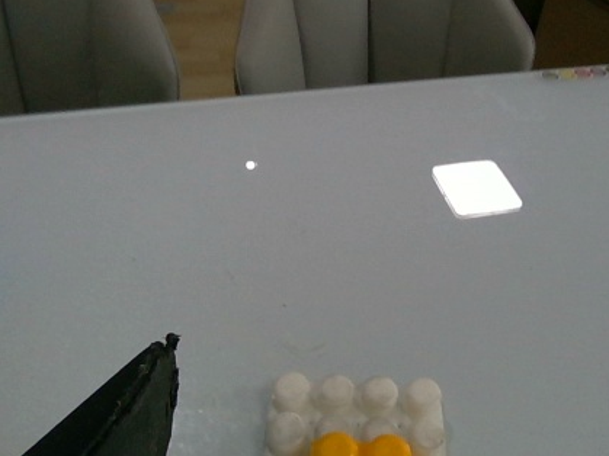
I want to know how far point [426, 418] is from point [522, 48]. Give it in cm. 73.8 cm.
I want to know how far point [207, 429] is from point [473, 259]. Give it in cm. 29.2 cm.
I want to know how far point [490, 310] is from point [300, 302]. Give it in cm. 17.0 cm.
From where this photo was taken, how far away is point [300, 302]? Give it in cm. 51.8 cm.
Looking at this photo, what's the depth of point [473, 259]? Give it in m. 0.559 m.
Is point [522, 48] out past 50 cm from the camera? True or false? True.
